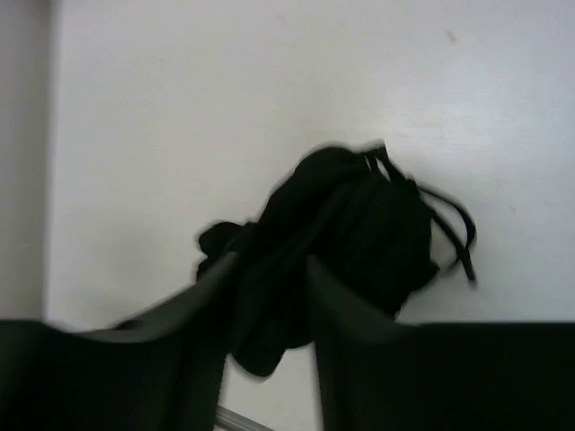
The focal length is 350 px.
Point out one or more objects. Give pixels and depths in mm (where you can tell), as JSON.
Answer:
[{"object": "bunched shorts", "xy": [359, 225]}, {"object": "thin drawstring", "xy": [464, 252], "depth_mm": 350}]

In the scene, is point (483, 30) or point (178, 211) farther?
point (178, 211)

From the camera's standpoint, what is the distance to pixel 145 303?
0.576m

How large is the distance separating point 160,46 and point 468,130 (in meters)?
0.469

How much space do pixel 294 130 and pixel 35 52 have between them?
60.7 centimetres

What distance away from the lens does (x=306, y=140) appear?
0.431 meters

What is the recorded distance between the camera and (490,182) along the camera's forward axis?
33.9cm

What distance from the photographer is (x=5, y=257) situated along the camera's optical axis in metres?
0.688

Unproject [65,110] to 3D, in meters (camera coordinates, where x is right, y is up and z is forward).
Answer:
(-0.434, 0.215, 0.679)

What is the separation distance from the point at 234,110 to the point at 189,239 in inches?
7.81

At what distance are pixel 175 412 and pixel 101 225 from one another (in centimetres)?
64.1

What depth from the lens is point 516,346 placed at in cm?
3.3

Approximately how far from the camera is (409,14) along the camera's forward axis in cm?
37.1

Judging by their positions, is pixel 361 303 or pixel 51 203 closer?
pixel 361 303

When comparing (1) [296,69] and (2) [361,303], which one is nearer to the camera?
(2) [361,303]

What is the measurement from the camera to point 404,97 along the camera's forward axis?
1.232 feet

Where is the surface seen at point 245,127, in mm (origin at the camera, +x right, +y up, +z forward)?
(-57, 127, 475)

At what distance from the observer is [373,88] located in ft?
1.285
